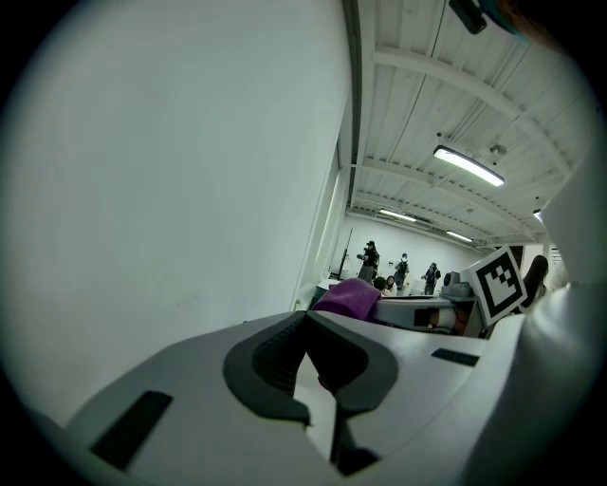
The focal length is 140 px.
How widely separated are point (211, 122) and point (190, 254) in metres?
0.201

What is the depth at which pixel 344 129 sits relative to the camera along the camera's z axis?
1.683m

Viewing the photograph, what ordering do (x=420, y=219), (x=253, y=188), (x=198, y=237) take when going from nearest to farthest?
(x=198, y=237) < (x=253, y=188) < (x=420, y=219)

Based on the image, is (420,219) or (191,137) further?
(420,219)

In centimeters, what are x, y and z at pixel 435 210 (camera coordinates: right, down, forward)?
(412.2, -99.9, 350.6)

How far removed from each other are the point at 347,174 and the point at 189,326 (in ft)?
9.968

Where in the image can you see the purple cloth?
(349, 295)

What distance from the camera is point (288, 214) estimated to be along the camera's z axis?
498 mm

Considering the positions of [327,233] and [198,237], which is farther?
[327,233]

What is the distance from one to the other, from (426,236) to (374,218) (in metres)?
2.221

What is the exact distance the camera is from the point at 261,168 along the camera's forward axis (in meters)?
0.295

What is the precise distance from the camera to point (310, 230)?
0.804m

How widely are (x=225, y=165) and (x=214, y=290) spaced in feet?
0.768

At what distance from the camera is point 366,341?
6.1 centimetres

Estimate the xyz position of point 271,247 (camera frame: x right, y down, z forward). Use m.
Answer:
(-0.101, 0.016, 0.437)

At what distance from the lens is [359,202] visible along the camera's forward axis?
436.3 cm

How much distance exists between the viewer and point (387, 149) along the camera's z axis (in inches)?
83.41

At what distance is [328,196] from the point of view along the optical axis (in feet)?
7.455
